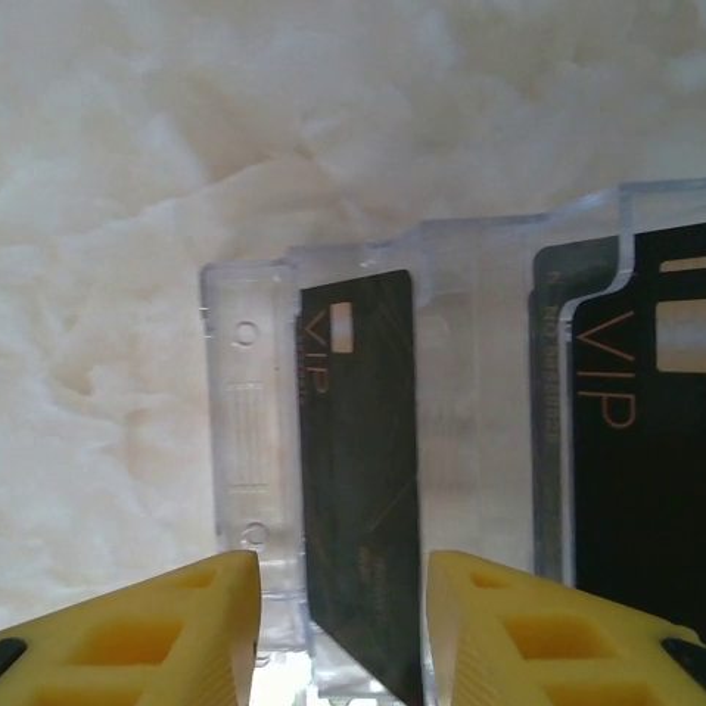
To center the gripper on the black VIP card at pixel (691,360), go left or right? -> right
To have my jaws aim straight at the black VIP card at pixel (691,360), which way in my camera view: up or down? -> up
